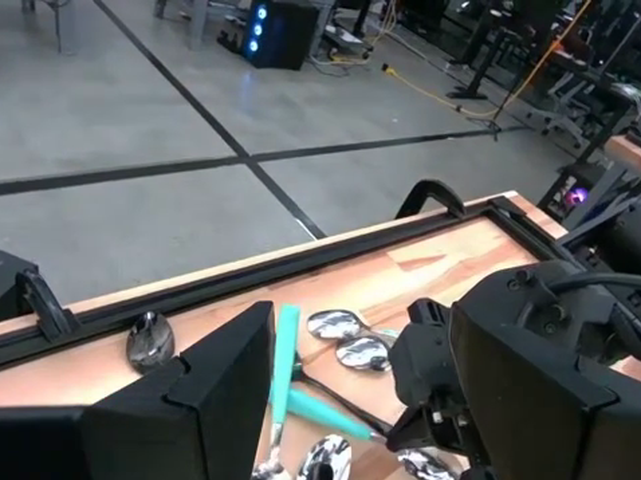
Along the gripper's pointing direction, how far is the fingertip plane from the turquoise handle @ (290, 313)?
It's 279 millimeters.

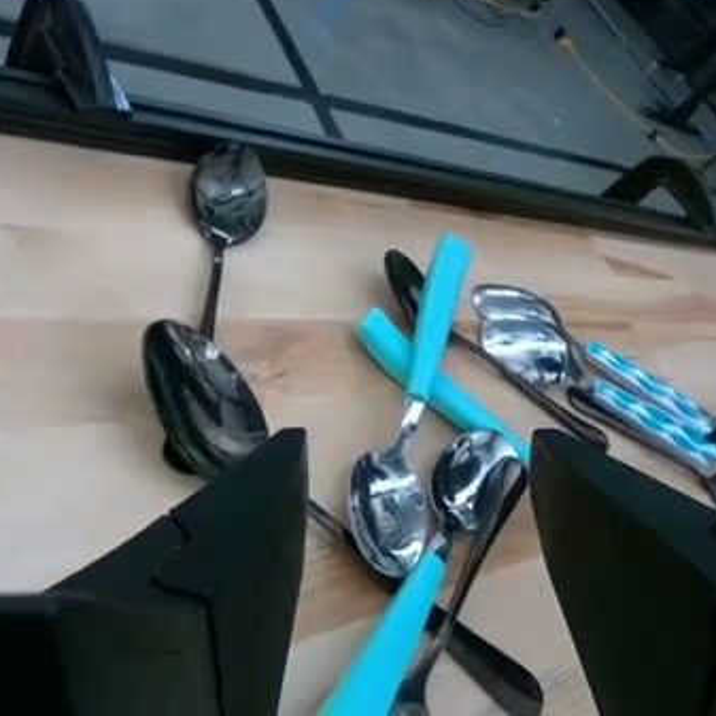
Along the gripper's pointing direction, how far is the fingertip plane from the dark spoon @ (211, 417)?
It's 114 millimeters.

